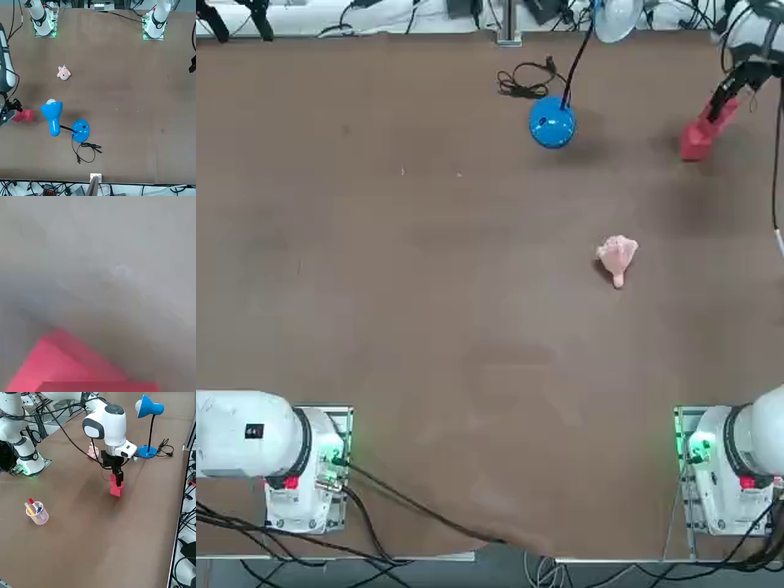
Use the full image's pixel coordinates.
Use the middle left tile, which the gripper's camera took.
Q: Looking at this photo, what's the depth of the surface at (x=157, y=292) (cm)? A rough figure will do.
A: 27 centimetres
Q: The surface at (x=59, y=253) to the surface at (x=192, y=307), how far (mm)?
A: 106 millimetres
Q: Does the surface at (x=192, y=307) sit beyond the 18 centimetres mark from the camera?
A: Yes
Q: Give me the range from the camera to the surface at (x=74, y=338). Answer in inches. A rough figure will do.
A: 11 inches
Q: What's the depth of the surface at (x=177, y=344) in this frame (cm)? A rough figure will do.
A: 27 centimetres
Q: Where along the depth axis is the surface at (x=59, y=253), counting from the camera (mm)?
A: 276 millimetres
